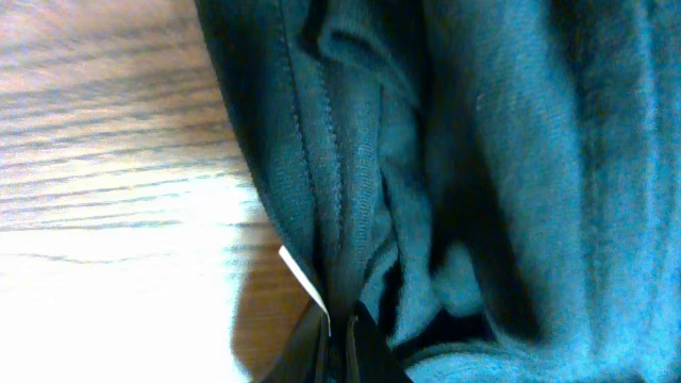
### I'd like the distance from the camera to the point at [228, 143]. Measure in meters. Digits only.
0.107

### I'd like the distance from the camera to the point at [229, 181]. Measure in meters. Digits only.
0.112

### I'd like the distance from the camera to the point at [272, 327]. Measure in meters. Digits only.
0.141

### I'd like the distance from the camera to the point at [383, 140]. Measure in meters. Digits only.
0.110

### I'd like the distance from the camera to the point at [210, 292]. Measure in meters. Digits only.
0.128

